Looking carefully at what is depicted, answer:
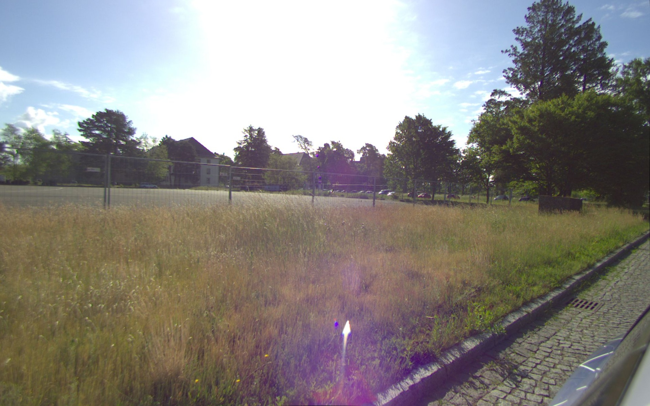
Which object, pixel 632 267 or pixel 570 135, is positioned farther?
pixel 570 135

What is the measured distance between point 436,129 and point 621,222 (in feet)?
97.0

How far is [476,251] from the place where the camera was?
19.6ft

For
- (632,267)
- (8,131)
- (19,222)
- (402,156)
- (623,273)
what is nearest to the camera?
(19,222)

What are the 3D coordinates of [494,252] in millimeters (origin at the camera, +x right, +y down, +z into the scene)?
(3288, 982, 6361)

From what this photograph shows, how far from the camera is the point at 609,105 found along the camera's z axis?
100.0ft

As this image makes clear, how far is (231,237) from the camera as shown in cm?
611

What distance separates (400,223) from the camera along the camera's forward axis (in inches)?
327

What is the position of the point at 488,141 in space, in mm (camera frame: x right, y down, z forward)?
(19020, -6280, 38028)

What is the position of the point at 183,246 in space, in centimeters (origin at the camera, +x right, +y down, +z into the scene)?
(-200, 67, 492)

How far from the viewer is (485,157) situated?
121ft

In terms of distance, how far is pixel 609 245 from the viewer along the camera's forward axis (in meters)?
9.47

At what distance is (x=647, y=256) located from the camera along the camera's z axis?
920 cm

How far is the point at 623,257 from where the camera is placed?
9.18 m

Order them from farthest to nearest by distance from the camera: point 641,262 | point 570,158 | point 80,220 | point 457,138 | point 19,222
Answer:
point 457,138, point 570,158, point 641,262, point 80,220, point 19,222

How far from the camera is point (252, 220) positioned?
6817mm

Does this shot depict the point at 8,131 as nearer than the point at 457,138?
No

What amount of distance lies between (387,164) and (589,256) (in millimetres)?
42873

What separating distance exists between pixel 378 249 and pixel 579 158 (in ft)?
115

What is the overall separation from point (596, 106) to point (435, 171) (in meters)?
16.4

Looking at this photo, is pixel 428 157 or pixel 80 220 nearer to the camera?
pixel 80 220

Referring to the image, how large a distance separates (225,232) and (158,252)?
1.65 meters

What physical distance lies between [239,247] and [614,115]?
118 ft
